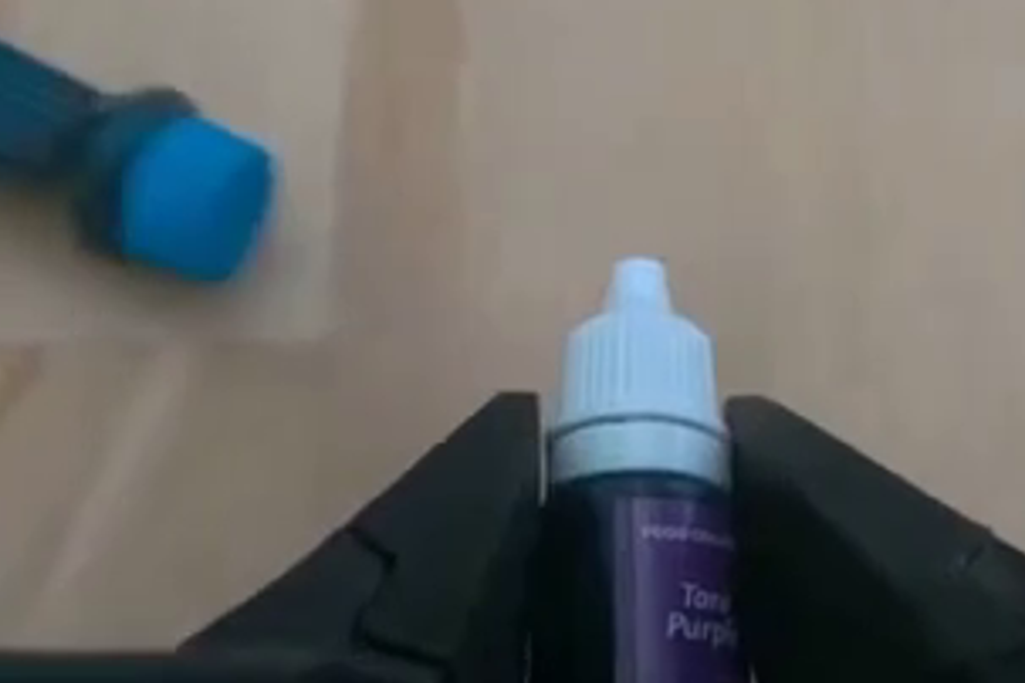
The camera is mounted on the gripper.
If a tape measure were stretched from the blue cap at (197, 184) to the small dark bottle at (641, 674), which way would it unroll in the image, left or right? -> Right
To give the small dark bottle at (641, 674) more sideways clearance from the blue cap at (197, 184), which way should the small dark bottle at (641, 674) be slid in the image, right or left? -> Right
